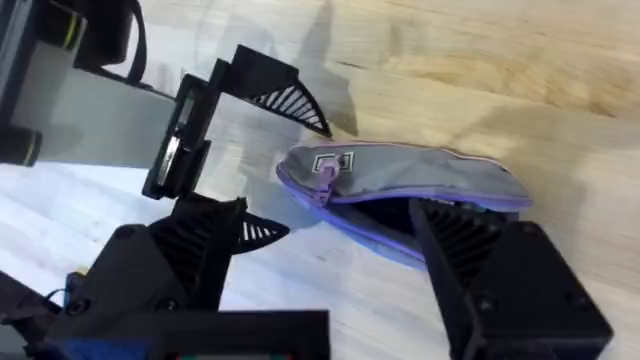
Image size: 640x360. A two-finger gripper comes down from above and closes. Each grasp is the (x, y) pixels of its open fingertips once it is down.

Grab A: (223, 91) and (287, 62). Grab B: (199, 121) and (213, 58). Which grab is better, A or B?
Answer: B

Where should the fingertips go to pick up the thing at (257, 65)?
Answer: [[243, 114], [265, 38]]

